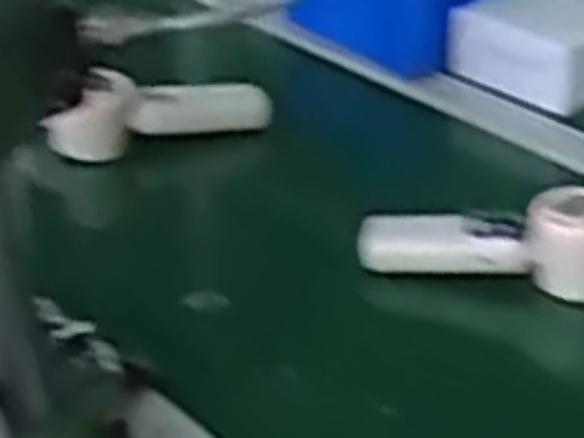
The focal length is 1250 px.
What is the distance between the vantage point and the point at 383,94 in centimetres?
100.0

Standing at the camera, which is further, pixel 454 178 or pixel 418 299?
pixel 454 178

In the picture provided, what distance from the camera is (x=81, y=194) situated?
3.244ft

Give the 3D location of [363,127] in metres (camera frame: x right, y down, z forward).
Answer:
(0.057, -0.073, 1.004)

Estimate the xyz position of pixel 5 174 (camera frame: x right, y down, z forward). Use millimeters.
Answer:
(-120, -19, 527)

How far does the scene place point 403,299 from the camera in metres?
0.83

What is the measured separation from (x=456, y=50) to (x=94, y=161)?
31.8 centimetres

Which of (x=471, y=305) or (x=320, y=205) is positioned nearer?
(x=471, y=305)

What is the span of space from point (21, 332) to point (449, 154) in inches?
19.06

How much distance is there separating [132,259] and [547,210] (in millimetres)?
380

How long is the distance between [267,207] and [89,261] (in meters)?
0.15

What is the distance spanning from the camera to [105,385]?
2.114 ft

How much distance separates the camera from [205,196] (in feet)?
3.34

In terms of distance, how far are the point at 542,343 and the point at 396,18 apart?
1.175 feet

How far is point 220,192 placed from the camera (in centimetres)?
101.7

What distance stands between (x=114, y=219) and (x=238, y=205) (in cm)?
10.0

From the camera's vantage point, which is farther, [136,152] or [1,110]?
[136,152]

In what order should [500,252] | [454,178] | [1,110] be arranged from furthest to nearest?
[454,178] → [500,252] → [1,110]

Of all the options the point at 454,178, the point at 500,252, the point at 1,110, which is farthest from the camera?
the point at 454,178

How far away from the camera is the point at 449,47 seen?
1067mm

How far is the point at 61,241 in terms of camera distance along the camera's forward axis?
1.01 metres

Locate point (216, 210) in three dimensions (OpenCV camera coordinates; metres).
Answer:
(-0.061, -0.007, 1.013)

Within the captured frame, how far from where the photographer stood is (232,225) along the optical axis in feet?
3.35
